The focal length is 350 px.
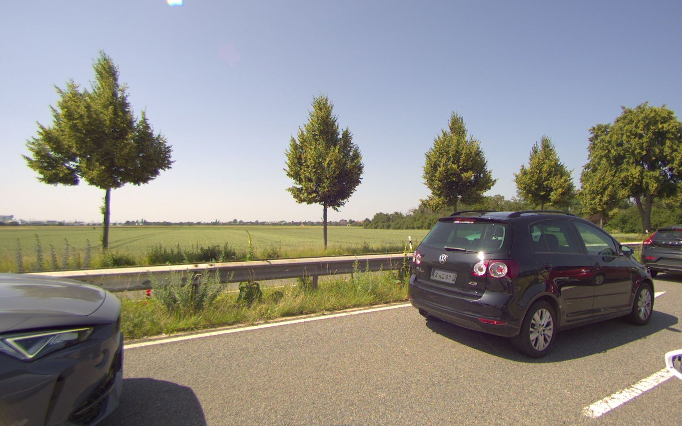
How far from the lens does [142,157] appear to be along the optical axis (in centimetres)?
1742

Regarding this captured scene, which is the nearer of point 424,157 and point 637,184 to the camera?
point 424,157

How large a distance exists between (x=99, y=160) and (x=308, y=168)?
10.4 meters

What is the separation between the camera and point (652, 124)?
4337 centimetres

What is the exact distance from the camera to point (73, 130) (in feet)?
50.2

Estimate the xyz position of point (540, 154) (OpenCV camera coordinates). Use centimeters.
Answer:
(1947, -580, 3458)

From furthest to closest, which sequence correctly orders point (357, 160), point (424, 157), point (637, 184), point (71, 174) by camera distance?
1. point (637, 184)
2. point (424, 157)
3. point (357, 160)
4. point (71, 174)

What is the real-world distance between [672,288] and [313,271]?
310 inches

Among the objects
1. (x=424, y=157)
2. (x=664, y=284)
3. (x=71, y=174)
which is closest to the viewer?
(x=664, y=284)

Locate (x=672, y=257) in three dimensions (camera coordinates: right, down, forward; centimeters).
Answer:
(809, 100, 861)

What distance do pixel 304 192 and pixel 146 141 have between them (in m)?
8.70

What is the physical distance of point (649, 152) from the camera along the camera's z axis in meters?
48.9

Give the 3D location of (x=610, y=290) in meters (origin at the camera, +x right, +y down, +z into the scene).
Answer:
(3.59, 0.97, 4.70)

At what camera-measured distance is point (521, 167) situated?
3626 centimetres

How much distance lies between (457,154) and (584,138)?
3403 centimetres

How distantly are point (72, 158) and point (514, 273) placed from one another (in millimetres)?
19387

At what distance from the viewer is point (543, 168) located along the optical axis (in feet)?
112

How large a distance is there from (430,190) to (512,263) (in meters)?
28.7

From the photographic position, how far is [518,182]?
117 feet

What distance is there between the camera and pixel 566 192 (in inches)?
1321

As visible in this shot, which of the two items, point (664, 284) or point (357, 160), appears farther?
point (357, 160)

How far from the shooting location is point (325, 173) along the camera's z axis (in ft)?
68.0

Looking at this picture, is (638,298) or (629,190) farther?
(629,190)
